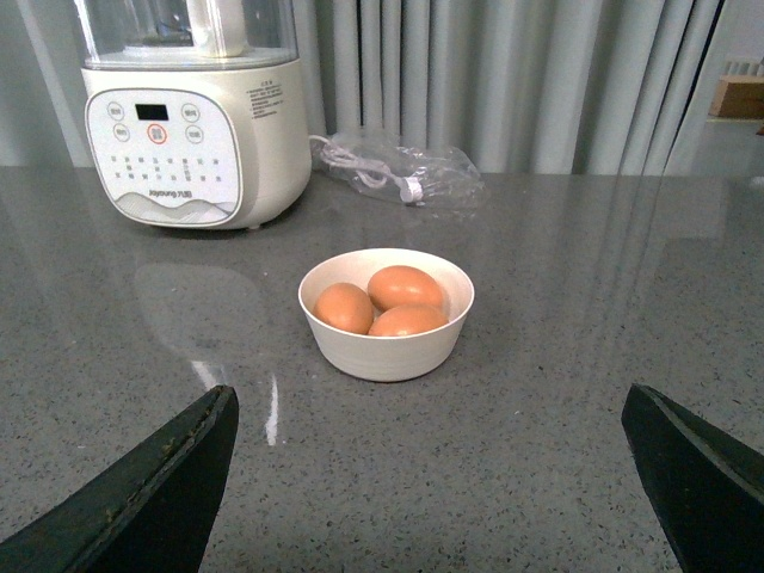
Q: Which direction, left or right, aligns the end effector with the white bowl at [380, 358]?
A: Left
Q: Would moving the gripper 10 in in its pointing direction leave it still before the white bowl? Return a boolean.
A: False
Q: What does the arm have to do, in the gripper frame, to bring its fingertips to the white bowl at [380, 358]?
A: Left: 0.4 in, down: 4.5 in and forward: 6.3 in
